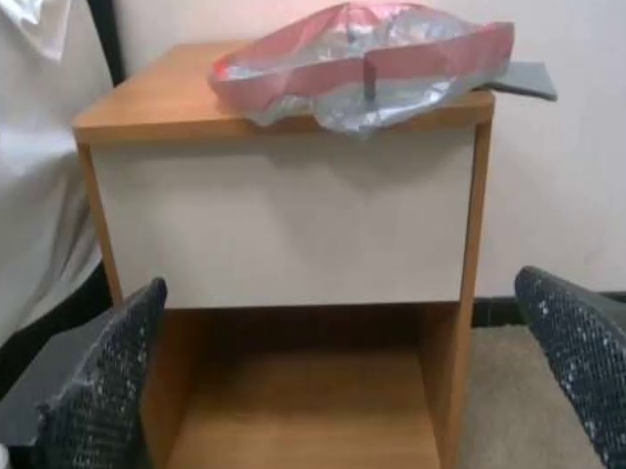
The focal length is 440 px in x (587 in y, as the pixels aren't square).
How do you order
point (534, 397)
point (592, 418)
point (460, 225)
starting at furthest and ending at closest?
point (534, 397) > point (460, 225) > point (592, 418)

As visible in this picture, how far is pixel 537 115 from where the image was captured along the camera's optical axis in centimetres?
74.2

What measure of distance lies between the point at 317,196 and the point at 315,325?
393 mm

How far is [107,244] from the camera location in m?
0.468

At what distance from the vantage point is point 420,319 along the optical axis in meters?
0.713

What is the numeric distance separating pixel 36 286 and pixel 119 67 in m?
0.369

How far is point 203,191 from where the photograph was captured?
441 mm

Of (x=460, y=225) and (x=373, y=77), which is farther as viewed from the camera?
(x=460, y=225)

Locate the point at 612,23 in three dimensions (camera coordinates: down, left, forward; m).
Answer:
(-0.247, -0.466, 0.685)

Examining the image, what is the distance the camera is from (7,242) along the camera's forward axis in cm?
40.6

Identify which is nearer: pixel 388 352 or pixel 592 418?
pixel 592 418

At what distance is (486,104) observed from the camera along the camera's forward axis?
397mm

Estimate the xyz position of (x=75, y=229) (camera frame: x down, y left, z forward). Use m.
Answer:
(-0.004, 0.281, 0.507)

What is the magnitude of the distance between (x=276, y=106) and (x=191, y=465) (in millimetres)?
435

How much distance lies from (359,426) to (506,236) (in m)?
0.409

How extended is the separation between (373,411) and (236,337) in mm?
271

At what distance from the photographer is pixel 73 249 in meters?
0.501

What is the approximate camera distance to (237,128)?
40.5cm

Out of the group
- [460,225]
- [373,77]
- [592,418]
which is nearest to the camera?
[592,418]

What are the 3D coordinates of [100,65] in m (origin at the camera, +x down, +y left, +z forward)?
(-0.187, 0.315, 0.638)

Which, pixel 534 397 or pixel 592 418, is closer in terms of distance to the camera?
pixel 592 418

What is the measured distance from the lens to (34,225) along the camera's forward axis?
0.442 m

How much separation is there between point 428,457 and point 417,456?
0.58 inches
